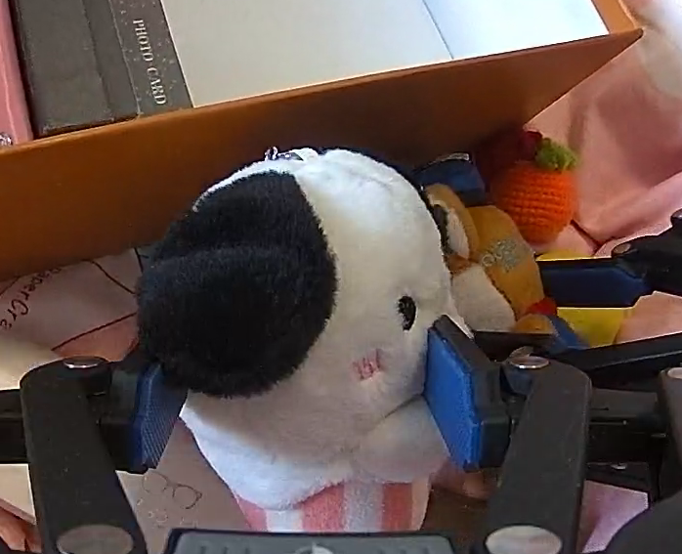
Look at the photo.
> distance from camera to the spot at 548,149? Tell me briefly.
Its depth is about 0.33 m.
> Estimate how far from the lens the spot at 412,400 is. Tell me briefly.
Looks like 0.15 m.
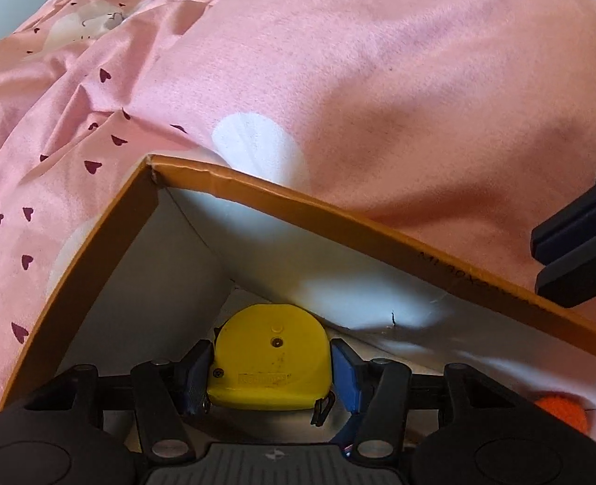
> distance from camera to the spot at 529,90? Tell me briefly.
Its depth is about 0.12 m.
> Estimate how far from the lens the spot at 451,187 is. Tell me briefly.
Looks like 0.14 m.
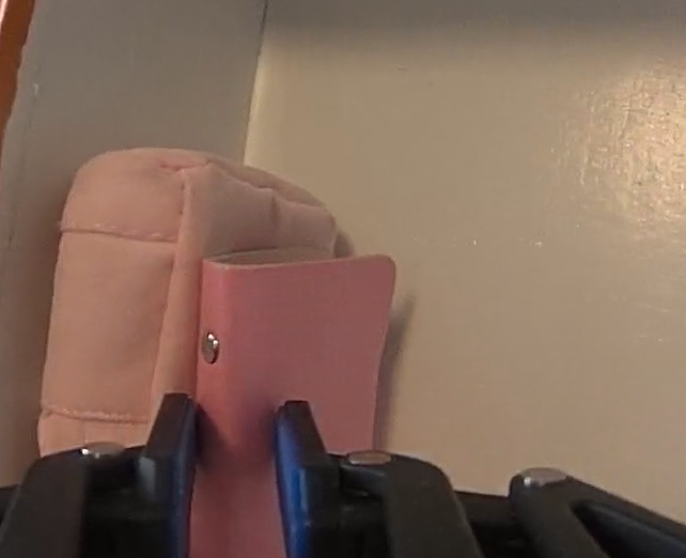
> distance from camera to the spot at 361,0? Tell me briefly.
Its depth is about 0.26 m.
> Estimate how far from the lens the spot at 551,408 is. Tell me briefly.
Looks like 0.22 m.
